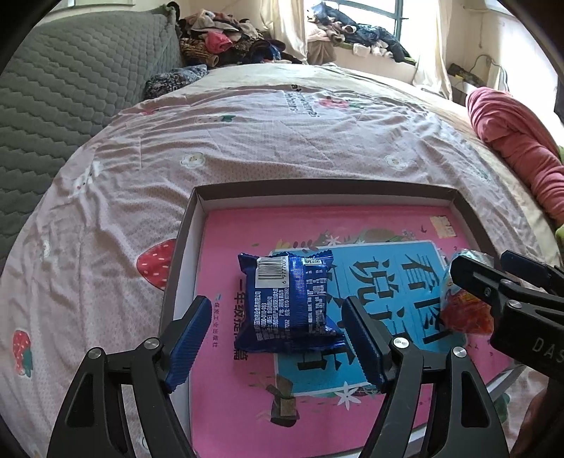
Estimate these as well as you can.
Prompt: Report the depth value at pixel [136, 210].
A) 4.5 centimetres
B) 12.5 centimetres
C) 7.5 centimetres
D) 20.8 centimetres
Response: D) 20.8 centimetres

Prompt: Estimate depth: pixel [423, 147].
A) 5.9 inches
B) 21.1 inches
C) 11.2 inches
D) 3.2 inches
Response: C) 11.2 inches

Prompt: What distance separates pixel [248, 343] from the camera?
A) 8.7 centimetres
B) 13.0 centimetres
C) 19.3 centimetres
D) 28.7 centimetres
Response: B) 13.0 centimetres

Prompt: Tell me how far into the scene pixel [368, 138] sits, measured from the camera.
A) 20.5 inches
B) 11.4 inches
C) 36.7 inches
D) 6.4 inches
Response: B) 11.4 inches

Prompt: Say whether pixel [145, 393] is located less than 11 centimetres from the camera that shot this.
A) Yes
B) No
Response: A) Yes

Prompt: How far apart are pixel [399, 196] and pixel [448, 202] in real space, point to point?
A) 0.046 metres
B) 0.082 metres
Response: B) 0.082 metres

